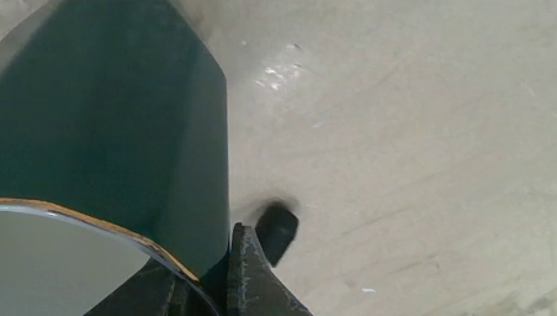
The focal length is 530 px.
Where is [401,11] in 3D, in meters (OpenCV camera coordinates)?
(0.045, -0.055, 0.200)

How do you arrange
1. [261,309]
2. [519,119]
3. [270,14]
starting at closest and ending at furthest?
1. [261,309]
2. [270,14]
3. [519,119]

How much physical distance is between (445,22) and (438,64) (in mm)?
18

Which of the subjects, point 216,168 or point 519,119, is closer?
point 216,168

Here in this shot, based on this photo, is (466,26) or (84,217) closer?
(84,217)

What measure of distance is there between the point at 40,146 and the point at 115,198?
0.064ft

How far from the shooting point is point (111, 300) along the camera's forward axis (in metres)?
0.089

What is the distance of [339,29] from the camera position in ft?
0.667

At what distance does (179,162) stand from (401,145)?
14.6 cm

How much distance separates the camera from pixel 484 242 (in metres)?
0.287

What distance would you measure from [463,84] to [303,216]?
3.89 inches

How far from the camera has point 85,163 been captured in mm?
100

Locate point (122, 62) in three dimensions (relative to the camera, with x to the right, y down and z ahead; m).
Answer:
(-0.040, -0.025, 0.134)

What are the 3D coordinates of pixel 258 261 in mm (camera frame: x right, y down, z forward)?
(-4, 21, 110)

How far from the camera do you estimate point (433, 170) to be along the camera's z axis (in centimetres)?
25.3

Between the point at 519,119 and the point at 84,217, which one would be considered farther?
the point at 519,119

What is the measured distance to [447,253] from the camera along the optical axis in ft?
0.956

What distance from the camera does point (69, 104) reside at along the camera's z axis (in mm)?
113

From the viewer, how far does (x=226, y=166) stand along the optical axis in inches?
5.78

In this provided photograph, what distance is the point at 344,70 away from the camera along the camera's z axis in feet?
0.705

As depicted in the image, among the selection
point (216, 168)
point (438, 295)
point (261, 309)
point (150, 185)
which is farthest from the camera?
point (438, 295)

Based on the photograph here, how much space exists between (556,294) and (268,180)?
192 mm
